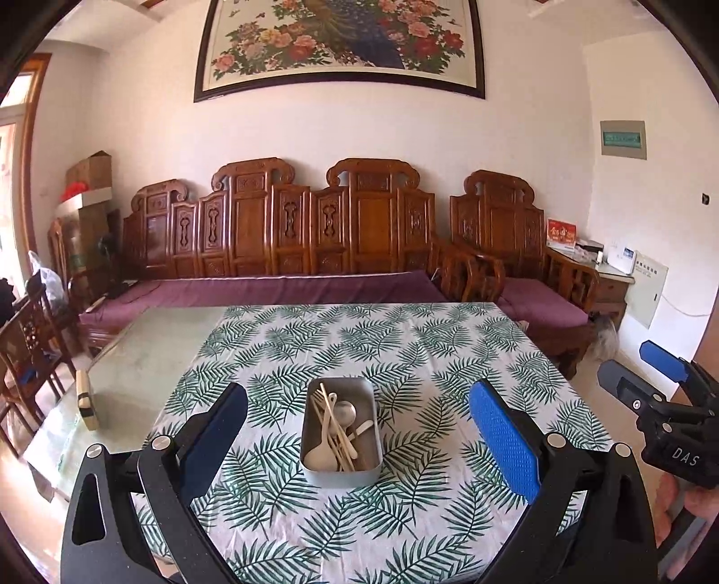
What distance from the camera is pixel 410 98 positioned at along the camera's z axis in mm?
1246

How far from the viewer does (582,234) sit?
5.099 feet

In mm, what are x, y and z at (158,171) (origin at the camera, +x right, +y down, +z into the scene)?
(-1330, -890, 1316)

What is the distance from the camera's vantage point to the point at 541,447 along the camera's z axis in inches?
2.57

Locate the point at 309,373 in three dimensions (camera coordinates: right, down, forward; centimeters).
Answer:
(-11.1, 15.4, 60.6)

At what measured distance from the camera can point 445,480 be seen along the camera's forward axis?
1.184ft

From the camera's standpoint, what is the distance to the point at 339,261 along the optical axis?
151.2 centimetres

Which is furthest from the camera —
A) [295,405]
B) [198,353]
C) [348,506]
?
[198,353]

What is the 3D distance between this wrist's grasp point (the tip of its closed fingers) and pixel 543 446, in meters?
0.09

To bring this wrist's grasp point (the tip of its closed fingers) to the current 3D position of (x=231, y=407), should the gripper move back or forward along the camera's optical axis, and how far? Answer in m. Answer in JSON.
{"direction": "back", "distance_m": 0.033}

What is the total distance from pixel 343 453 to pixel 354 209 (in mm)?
1304

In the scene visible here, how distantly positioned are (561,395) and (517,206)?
1.38m

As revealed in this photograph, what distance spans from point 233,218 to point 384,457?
1492 millimetres

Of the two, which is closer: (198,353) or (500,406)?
(500,406)

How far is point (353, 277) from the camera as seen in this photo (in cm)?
144.1

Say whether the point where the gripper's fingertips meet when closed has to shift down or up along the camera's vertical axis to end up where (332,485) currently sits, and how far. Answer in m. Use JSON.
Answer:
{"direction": "down", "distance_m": 0.235}

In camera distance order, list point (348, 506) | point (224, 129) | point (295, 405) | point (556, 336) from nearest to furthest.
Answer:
1. point (348, 506)
2. point (295, 405)
3. point (556, 336)
4. point (224, 129)

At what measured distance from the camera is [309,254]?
1.50 meters

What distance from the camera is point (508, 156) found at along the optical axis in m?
1.38

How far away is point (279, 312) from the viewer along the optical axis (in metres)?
0.87

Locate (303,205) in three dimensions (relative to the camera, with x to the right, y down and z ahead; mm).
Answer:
(-310, -558, 1439)

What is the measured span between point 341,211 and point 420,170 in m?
0.53

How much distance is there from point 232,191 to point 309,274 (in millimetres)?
692

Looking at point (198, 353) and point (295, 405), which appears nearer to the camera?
point (295, 405)

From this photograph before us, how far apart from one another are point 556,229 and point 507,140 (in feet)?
2.23

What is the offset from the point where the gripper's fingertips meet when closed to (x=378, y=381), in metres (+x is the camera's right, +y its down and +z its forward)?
(0.043, 0.130, 0.455)

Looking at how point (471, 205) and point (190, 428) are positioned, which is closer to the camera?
point (190, 428)
